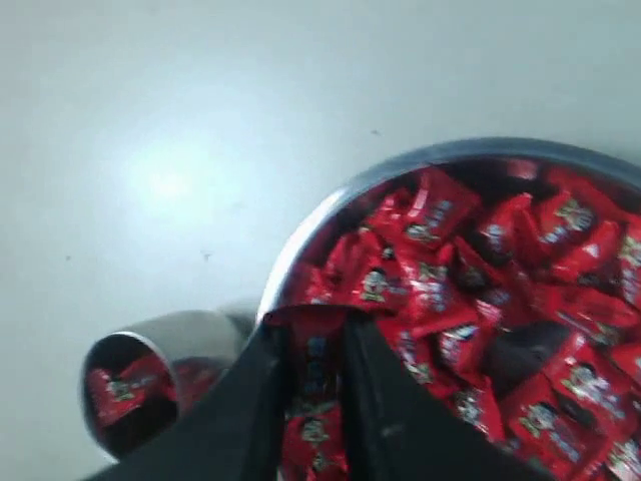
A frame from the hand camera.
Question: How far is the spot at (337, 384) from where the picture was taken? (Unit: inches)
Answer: 4.1 in

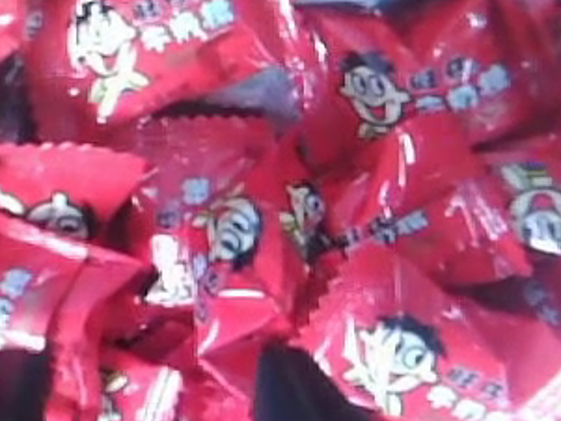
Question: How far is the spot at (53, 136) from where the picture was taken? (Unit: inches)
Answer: 5.7 in

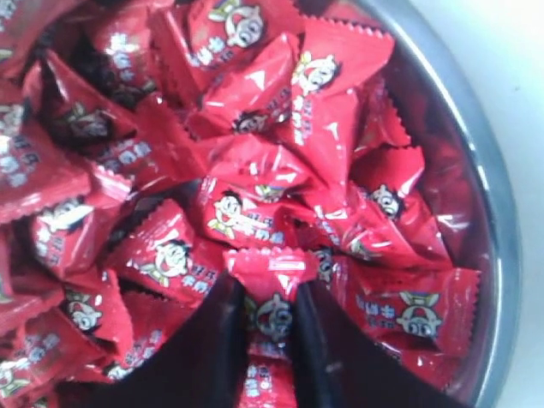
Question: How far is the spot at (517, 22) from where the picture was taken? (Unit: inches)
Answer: 5.4 in

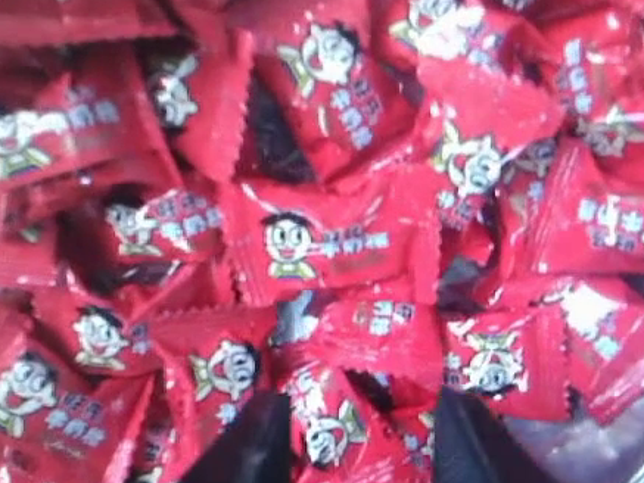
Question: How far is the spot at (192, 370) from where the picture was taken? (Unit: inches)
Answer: 6.0 in

